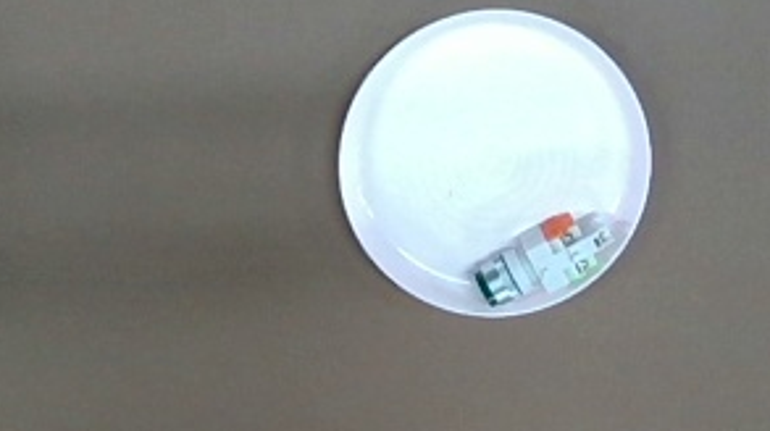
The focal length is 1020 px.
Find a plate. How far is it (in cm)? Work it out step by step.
Pixel: (495, 124)
Edges: (340, 164), (650, 164)
Size in the image = 650 − 340 = 310 px
Physical size ≈ 18.4 cm
Distance from the camera = focal length × physical size / size in the image = 1020 × 18.4 / 310 = 60.5 cm
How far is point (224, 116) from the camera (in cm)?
61.4
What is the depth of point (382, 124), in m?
0.611
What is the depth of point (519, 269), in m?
0.598
